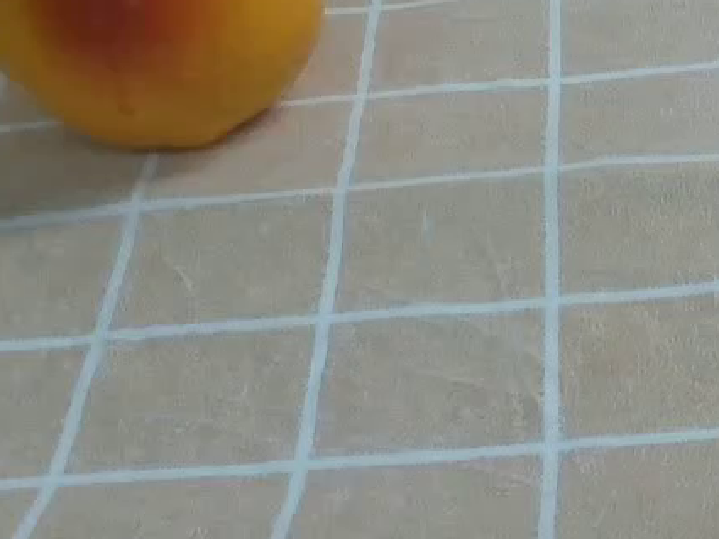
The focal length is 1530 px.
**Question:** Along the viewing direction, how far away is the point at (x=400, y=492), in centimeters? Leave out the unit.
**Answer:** 28.9

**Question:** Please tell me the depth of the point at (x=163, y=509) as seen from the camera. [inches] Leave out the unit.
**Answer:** 11.7

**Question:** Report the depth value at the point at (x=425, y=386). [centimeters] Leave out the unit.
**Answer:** 30.8

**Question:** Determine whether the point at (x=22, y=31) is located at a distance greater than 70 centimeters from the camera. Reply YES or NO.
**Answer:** NO

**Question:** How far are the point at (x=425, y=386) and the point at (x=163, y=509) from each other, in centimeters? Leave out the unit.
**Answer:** 5.6

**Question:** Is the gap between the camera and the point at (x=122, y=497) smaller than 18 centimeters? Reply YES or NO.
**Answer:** NO

